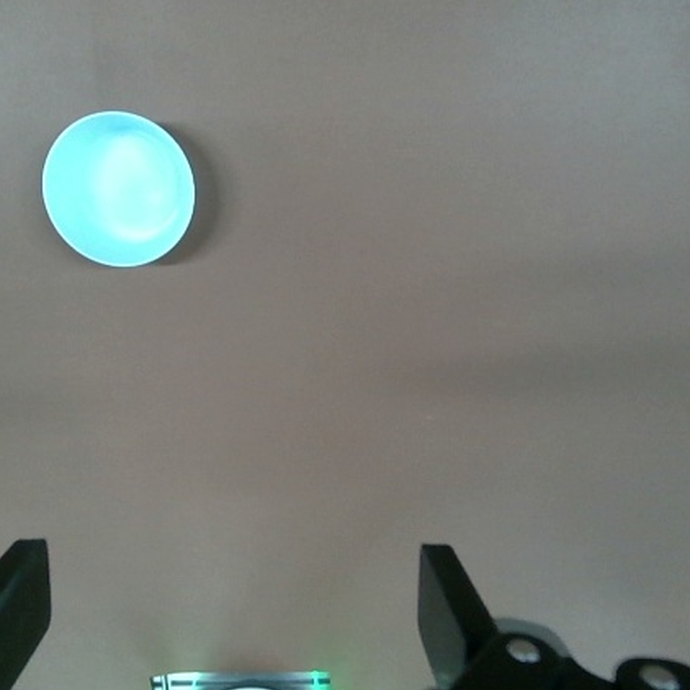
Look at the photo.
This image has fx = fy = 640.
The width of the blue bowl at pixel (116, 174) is 12.2 cm.
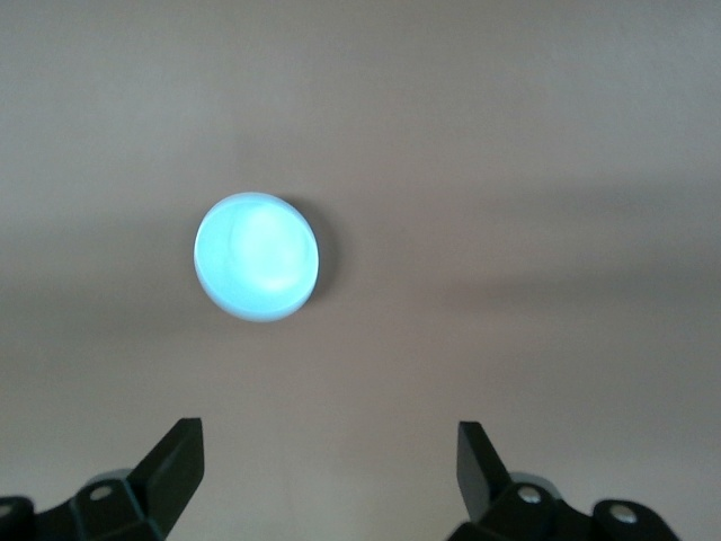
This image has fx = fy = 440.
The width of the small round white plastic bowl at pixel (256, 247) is 12.2 cm.
